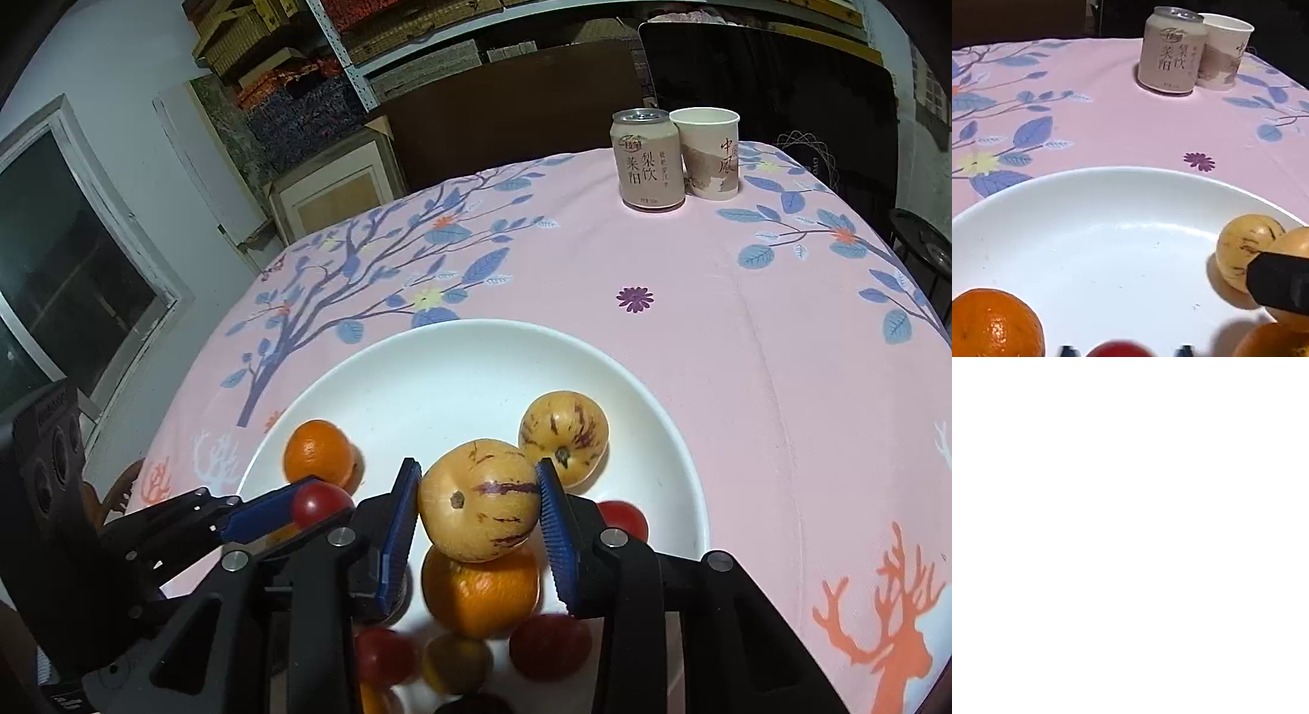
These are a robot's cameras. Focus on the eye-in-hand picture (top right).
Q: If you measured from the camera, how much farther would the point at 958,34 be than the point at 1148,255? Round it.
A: Approximately 0.83 m.
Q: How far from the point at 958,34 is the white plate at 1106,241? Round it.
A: Approximately 1.10 m.
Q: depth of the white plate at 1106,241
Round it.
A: Approximately 0.21 m.
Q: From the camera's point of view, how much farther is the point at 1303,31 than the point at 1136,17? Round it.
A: Approximately 0.23 m.
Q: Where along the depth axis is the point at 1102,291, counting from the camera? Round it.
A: Approximately 0.18 m.
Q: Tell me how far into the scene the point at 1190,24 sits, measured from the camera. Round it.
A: Approximately 0.37 m.
